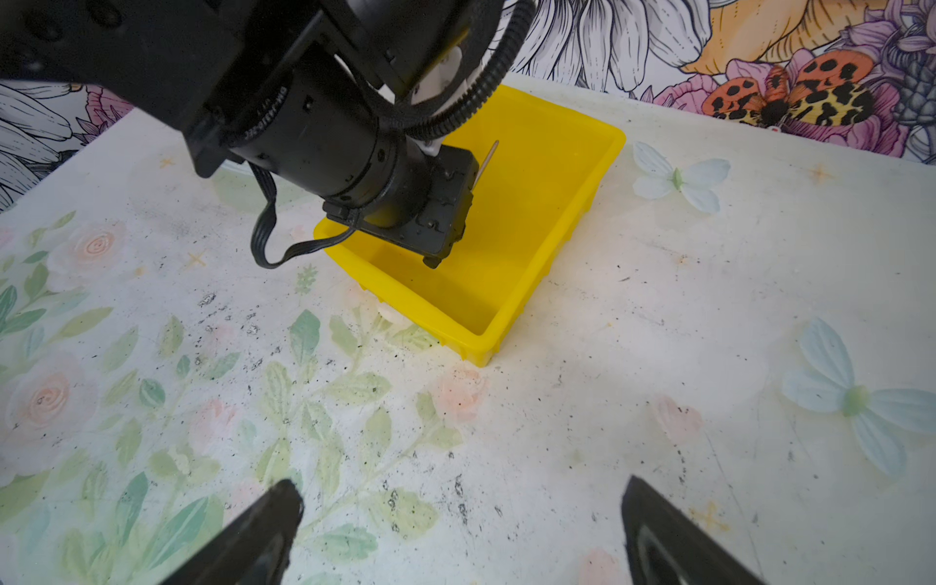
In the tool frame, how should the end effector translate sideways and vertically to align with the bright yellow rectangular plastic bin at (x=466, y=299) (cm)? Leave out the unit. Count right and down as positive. [0.9, 5.0]
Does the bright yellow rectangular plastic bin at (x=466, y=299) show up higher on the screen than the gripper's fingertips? yes
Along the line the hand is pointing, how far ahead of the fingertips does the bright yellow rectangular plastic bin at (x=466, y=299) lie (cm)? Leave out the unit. 22.1
